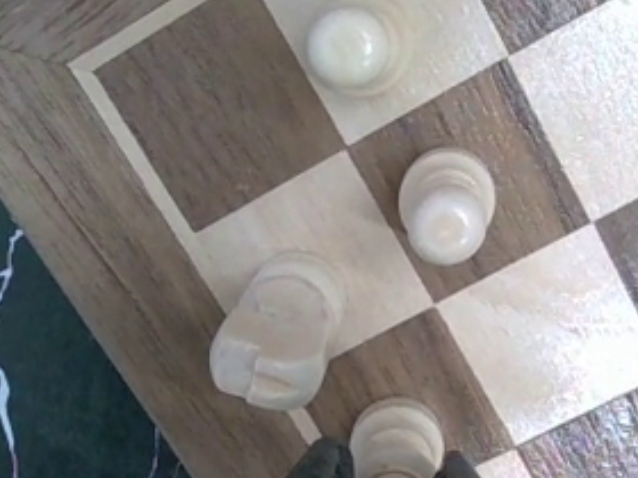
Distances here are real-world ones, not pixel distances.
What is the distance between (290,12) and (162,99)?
0.025 metres

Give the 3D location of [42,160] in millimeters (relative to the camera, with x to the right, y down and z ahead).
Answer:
(-46, -13, 172)

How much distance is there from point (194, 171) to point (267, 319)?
3.7 centimetres

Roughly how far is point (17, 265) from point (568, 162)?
0.111 m

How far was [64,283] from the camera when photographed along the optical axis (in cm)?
17.6

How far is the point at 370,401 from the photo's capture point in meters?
0.174

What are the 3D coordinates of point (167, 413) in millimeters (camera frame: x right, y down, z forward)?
(-27, 32, 180)

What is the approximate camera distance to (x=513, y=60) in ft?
0.520

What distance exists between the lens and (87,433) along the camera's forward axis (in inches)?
8.27

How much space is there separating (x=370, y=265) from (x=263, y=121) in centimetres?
3.0

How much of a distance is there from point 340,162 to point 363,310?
0.084 feet

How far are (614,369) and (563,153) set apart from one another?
3.9 centimetres

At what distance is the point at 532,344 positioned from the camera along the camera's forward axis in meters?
0.168

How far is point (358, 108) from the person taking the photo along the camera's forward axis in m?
0.163

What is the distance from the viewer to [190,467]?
0.182 meters

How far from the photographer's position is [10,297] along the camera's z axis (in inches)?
8.07

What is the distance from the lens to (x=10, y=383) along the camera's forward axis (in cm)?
21.0

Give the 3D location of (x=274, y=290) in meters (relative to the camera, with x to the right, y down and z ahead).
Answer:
(-0.006, 0.008, 0.151)
